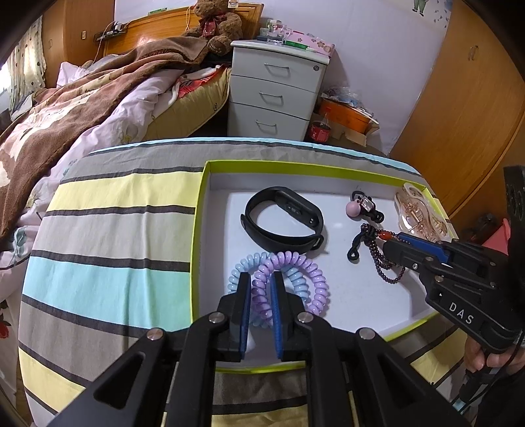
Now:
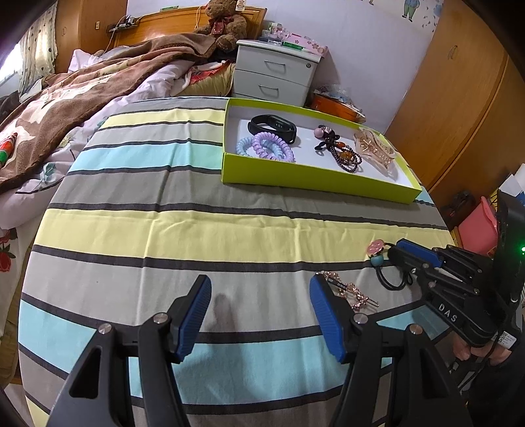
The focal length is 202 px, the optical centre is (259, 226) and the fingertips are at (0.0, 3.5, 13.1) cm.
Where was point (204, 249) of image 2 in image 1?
out of view
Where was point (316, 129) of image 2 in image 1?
[349, 203]
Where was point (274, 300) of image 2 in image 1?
out of view
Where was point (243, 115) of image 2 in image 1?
[234, 184]
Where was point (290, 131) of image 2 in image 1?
[313, 226]
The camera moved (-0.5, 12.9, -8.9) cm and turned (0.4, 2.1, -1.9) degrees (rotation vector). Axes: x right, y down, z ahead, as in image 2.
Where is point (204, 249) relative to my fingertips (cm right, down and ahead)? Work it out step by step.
Same point in image 1: out of view, so can't triangulate
Depth by eye ~ 14.9 cm
Right of the camera ~ -4.2 cm
Down from the camera ~ 1.8 cm
Offset = (right, down, depth) - fingertips = (-4.2, 1.8, 14.9) - (0.0, 3.5, 13.1) = (-4.2, -1.7, 1.8) cm
If I closed now, would that point be between the fingertips? no
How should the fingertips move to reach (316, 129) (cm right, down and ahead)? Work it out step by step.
Same point in image 1: (349, 203)
Lens distortion: too large to triangulate
Depth by eye ~ 27.4 cm
Right of the camera ~ 8.6 cm
Down from the camera ~ -14.7 cm
Offset = (right, down, depth) - fingertips = (8.6, -14.7, 27.4) - (0.0, 3.5, 13.1) = (8.6, -18.2, 14.3) cm
If I closed now, would that point be between the fingertips? no
